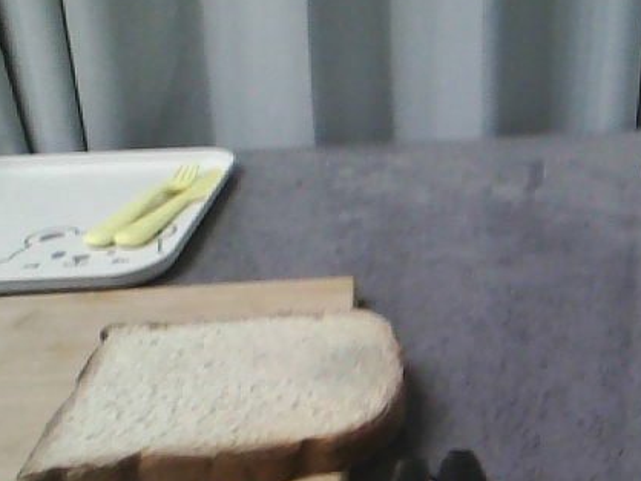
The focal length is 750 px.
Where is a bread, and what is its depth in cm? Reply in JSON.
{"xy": [241, 405], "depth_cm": 30.1}
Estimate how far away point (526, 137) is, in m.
0.752
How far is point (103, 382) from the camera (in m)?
0.321
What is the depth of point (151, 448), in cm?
27.9
